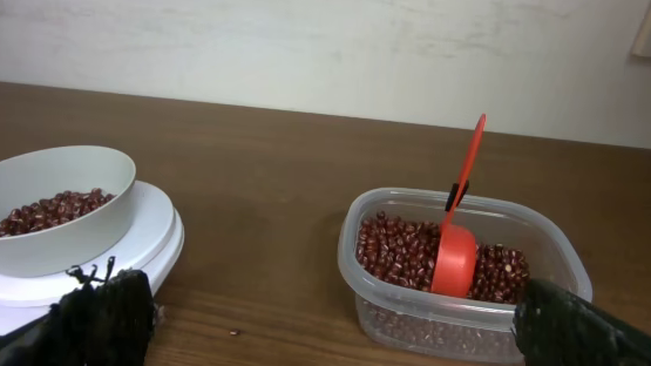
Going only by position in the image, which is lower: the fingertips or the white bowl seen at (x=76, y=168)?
The fingertips are lower in the image.
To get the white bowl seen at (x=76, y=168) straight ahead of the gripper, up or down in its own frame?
To aim directly at the white bowl seen at (x=76, y=168), the end effector must shift, in its own frame, down.
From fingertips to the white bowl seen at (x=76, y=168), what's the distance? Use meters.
Around 0.329 m to the white bowl seen at (x=76, y=168).
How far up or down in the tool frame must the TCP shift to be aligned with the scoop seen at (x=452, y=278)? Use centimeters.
The up/down offset of the scoop seen at (x=452, y=278) from the tool axis, in the end effector's frame, is 11.5 cm down.
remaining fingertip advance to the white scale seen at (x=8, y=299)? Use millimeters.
It's 116 mm.
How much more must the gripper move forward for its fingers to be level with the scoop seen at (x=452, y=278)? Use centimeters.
That'd be 13.1 cm.
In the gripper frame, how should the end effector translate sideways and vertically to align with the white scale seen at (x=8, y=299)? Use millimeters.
In the gripper frame, pointing the fingers straight at the white scale seen at (x=8, y=299) calls for a shift of 223 mm to the left and 123 mm down.
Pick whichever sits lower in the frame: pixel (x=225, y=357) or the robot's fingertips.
Pixel (x=225, y=357) is lower in the frame.
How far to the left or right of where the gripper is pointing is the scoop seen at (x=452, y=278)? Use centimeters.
Probably 7.6 cm to the right.
